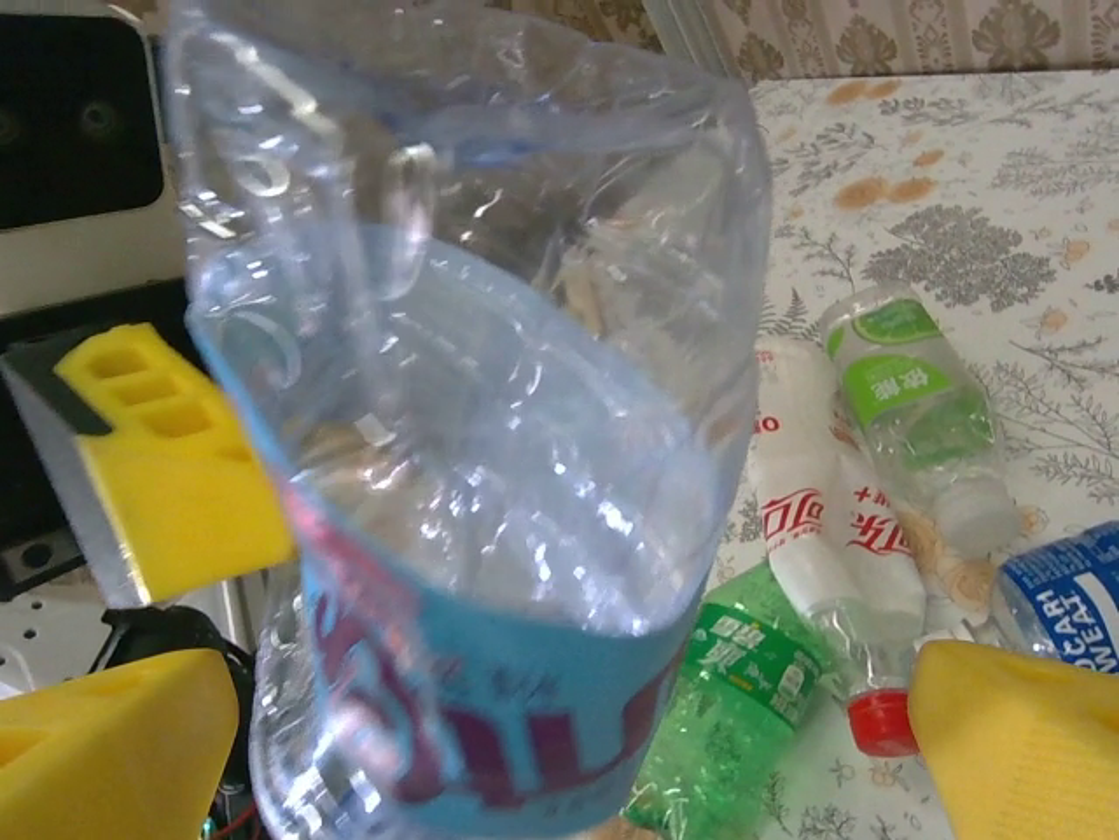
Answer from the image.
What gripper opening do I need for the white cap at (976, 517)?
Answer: Roughly 0.031m
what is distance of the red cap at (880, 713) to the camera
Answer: Roughly 0.260m
